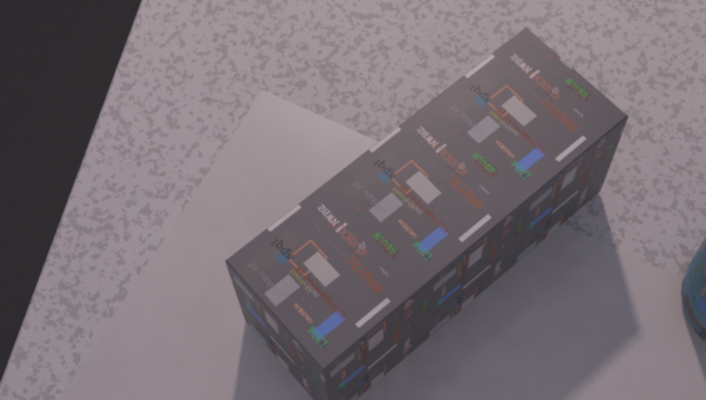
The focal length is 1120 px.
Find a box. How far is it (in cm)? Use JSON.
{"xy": [426, 218], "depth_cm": 51.4}
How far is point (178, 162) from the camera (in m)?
0.625
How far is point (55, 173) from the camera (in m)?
1.371
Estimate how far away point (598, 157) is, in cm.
55.1
